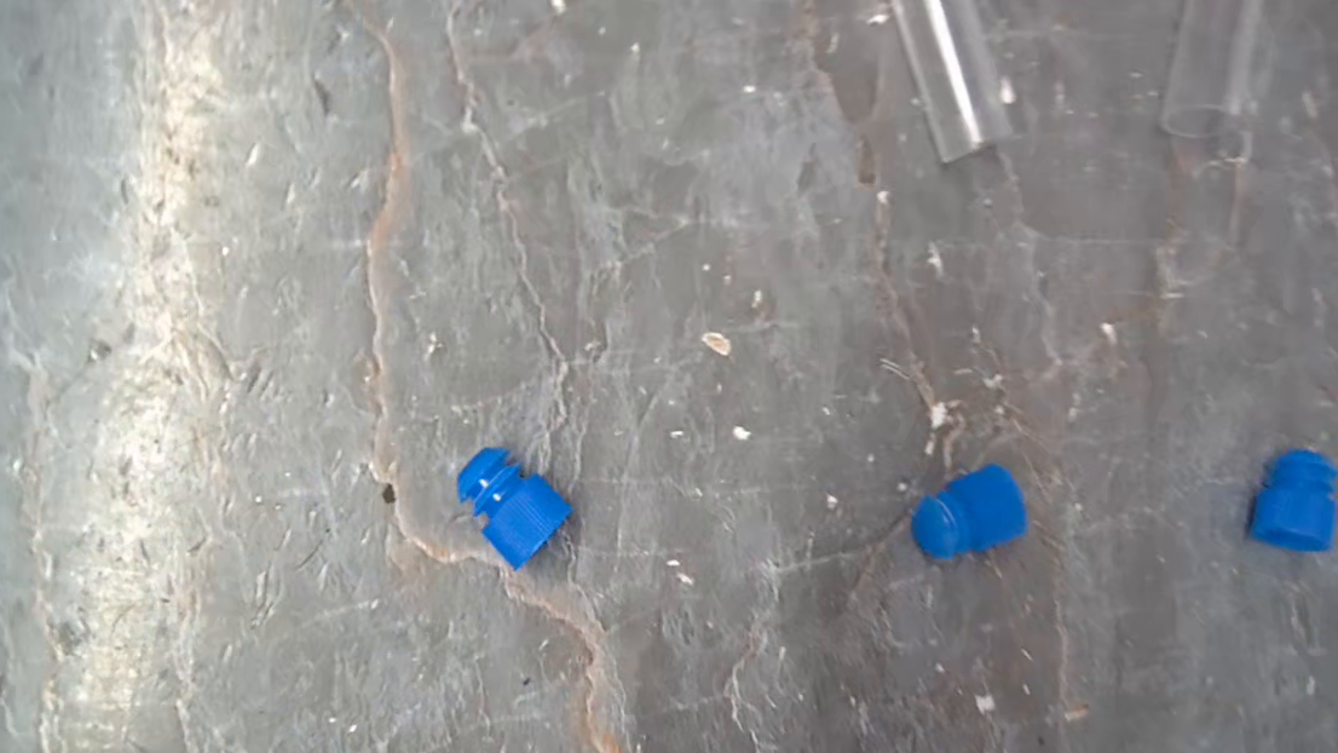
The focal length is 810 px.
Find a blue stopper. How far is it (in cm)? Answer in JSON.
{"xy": [973, 513], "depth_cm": 17.4}
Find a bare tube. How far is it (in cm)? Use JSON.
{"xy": [1207, 90], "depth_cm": 19.8}
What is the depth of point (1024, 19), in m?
0.19
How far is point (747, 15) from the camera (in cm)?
17.6
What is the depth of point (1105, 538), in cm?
19.5
